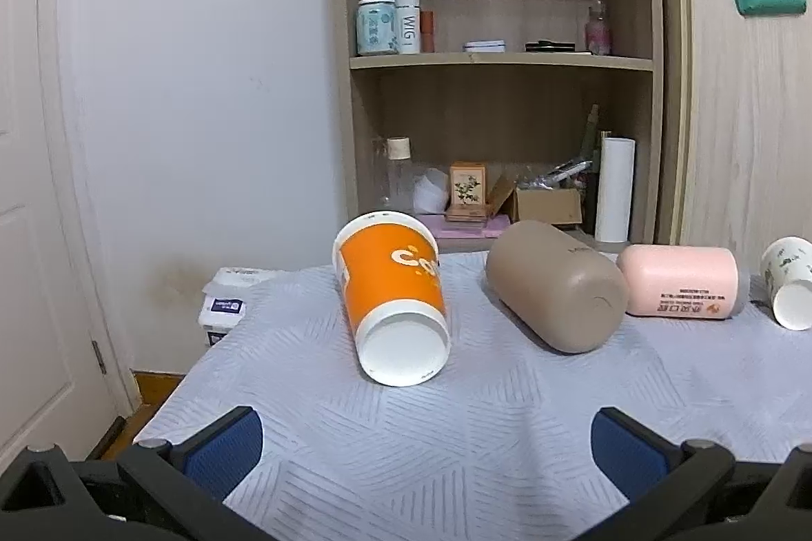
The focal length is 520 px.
1. Edge to edge, how wide is the orange cup?
6.6 cm
2. Is the tan bottle at 570,293 more than 9.6 cm in width? Reply YES or NO.
NO
